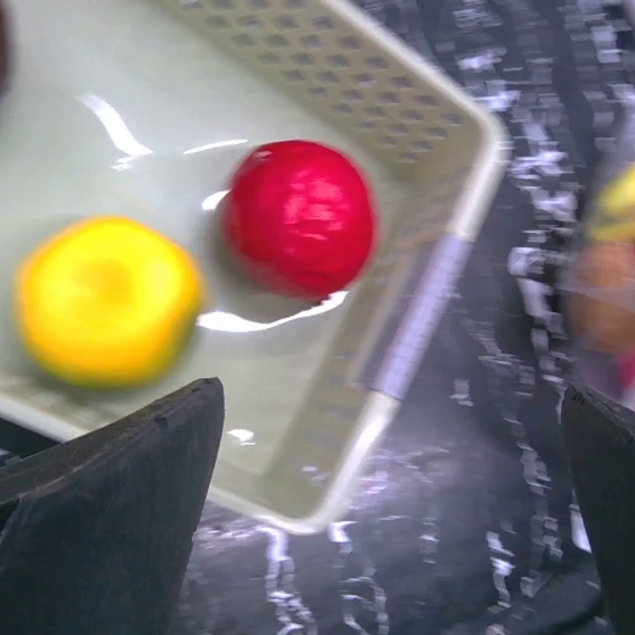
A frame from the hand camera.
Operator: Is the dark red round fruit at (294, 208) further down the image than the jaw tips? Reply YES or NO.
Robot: NO
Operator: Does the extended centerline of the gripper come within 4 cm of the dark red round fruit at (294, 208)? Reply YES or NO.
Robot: NO
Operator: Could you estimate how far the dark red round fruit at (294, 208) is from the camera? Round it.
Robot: ~24 cm
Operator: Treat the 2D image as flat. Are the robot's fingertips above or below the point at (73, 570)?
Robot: above
